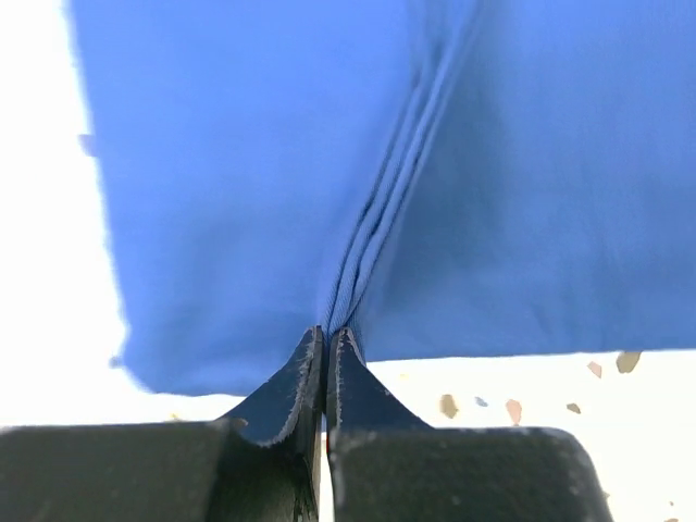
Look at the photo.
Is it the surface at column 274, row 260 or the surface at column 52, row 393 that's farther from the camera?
The surface at column 52, row 393

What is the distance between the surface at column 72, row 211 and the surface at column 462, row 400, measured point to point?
Approximately 31.0cm

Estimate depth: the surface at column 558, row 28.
Approximately 21.4cm

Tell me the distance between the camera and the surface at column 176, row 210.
Approximately 25.8cm

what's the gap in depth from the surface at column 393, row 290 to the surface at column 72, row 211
Approximately 5.2cm

